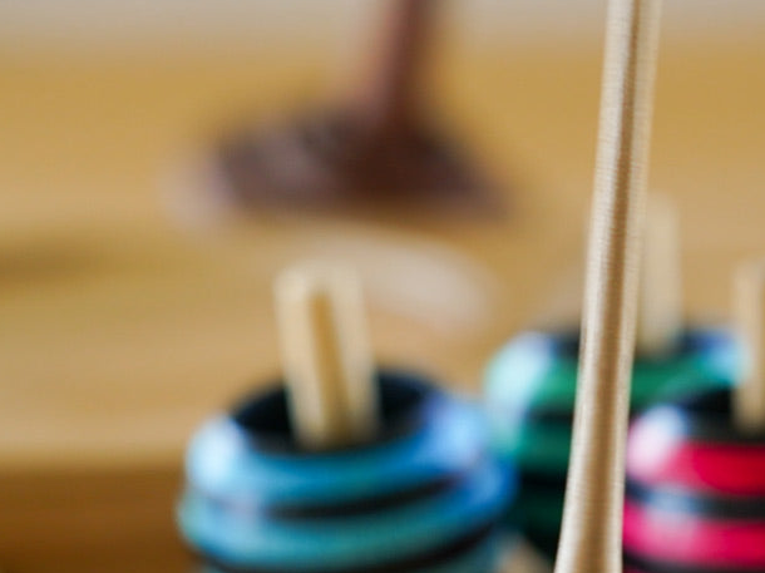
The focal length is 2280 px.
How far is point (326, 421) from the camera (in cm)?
23.3
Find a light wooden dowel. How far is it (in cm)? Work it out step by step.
Position in the image: (326, 355)
Endpoints: (312, 263), (337, 445)
Span in the image = √((337 - 312)² + (445 - 263)²) = 184 px
Physical span ≈ 1.9 cm
Distance from the camera = focal length × physical span / span in the image = 2280 × 1.9 / 184 = 23.5 cm
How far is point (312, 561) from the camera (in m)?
0.229
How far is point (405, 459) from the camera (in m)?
0.232
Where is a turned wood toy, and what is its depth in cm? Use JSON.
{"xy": [342, 497], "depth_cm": 22.9}
